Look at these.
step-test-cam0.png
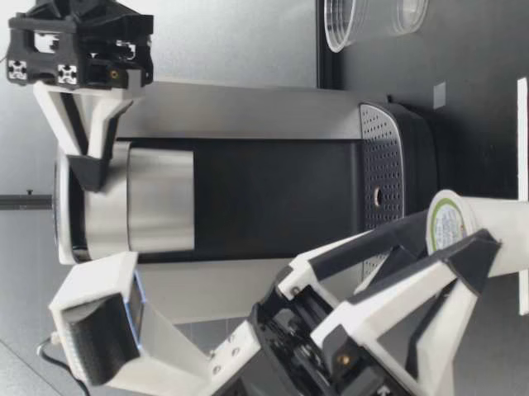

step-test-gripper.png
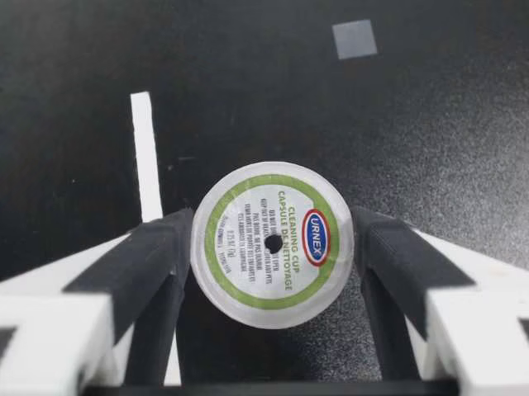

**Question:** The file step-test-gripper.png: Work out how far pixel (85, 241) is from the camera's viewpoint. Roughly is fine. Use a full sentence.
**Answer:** Relative to the camera, pixel (85, 241) sits at a depth of 0.23m.

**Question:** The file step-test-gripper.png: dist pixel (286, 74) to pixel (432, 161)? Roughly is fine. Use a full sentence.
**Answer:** The distance from pixel (286, 74) to pixel (432, 161) is 0.08m.

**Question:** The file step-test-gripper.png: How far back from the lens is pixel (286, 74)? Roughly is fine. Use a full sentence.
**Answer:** The distance between the lens and pixel (286, 74) is 0.24m.

